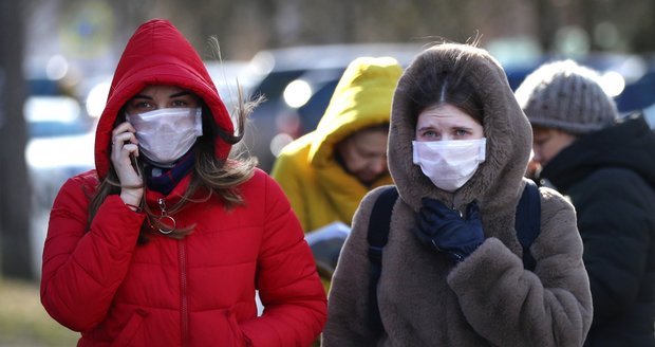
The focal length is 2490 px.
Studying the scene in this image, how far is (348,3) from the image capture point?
201 feet

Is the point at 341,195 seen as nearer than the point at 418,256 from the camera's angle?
No

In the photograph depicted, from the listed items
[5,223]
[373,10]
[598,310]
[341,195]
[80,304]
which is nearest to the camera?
[80,304]

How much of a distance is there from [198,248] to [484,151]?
860mm

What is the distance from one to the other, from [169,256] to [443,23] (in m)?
55.6

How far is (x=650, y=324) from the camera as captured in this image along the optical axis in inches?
326

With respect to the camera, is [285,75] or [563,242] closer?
[563,242]

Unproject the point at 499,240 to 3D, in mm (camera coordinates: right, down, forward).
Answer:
(477, 186, 6918)

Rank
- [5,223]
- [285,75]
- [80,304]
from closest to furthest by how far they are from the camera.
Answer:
1. [80,304]
2. [5,223]
3. [285,75]

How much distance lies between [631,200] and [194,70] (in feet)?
5.72

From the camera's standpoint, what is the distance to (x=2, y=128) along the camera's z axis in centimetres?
2422

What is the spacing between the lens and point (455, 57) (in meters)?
7.24

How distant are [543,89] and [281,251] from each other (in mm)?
2174

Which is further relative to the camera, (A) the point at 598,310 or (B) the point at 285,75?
(B) the point at 285,75

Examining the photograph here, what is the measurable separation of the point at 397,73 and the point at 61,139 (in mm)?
25824

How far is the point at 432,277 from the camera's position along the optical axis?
23.6ft

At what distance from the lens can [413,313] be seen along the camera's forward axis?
23.5 ft

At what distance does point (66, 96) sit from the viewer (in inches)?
2212

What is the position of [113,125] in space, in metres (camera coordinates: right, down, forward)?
(-0.62, -0.14, 7.23)

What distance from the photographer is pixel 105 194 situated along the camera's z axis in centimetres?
716

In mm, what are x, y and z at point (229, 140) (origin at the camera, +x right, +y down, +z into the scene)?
(-289, -99, 7375)

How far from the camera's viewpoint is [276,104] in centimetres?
3528

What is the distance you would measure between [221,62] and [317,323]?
859 mm
